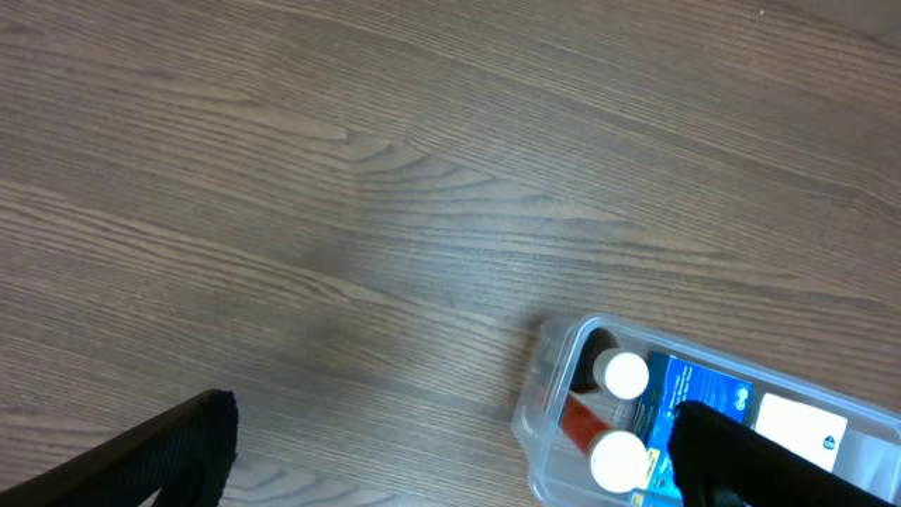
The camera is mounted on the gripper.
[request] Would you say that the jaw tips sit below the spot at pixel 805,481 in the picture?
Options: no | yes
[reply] no
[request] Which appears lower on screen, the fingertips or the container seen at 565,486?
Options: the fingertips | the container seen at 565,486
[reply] the container seen at 565,486
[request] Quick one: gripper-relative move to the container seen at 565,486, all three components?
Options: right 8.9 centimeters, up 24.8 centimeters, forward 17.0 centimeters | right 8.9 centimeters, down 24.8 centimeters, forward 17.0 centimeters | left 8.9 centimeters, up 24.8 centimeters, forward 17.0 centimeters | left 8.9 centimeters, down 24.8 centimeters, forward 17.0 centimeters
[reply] right 8.9 centimeters, down 24.8 centimeters, forward 17.0 centimeters
